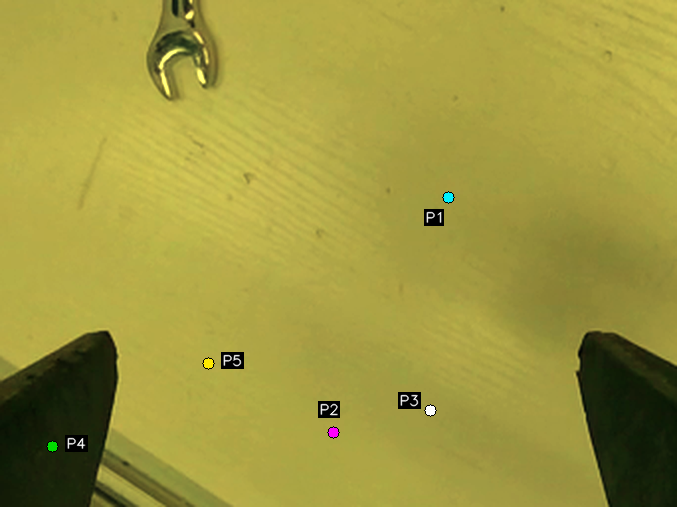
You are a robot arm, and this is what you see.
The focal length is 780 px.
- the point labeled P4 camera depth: 120 mm
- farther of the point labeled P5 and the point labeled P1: The point labeled P5
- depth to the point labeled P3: 257 mm
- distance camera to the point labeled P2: 270 mm
